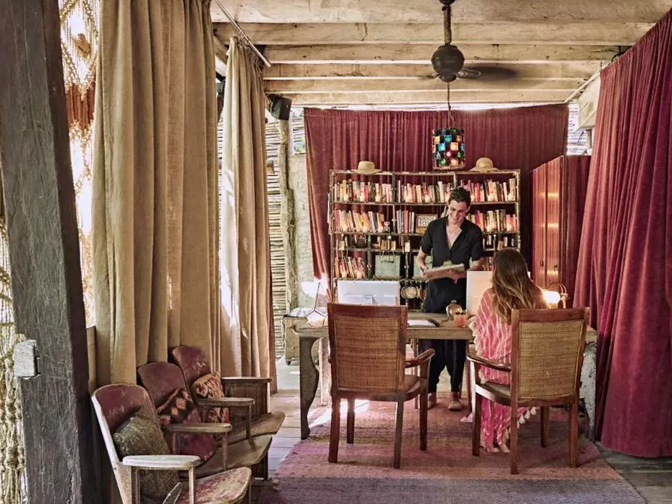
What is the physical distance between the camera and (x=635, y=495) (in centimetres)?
324

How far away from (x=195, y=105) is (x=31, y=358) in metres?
1.95

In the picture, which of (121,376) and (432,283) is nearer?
(121,376)

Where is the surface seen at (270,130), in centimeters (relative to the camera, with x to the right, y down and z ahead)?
(-85, -158, 843)

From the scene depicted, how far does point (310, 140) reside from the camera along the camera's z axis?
8040 millimetres

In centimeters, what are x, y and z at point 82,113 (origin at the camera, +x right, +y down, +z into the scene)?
(-128, -70, 335)

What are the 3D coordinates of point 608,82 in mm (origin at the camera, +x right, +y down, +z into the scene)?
(2252, -1394, 5162)

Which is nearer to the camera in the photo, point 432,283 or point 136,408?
point 136,408

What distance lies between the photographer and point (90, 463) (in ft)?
8.25

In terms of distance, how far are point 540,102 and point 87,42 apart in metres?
5.70

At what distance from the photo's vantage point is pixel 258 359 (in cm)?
525

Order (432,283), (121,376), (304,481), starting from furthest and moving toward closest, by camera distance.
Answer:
(432,283)
(304,481)
(121,376)

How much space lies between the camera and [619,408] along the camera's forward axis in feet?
13.2

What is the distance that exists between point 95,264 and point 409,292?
521 centimetres

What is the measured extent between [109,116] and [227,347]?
219 cm

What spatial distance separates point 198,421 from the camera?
3.10 metres

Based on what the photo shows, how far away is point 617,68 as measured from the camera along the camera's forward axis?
4.98 meters

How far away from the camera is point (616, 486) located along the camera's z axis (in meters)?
3.40

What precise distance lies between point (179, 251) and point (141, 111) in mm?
743

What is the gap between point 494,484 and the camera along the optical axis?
3.49 metres

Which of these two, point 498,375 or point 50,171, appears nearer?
point 50,171

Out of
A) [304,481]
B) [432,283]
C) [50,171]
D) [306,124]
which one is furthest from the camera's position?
[306,124]

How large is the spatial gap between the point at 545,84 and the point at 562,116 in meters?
1.22
